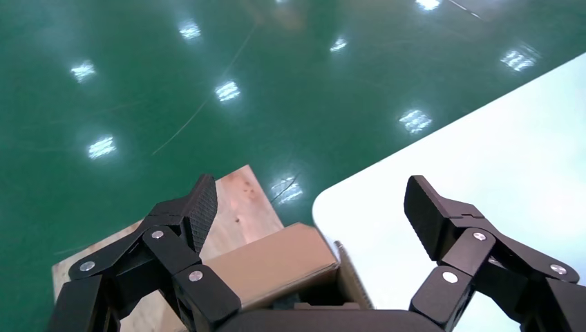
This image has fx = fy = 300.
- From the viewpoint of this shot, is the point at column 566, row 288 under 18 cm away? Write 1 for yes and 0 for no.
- 1
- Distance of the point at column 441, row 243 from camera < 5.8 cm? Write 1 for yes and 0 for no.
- 0
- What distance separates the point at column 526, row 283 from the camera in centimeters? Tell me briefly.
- 9.4 cm, roughly.
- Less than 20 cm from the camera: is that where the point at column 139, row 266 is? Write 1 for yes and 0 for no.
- 1
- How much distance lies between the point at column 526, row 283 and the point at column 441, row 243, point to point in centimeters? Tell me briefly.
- About 3.2 cm.
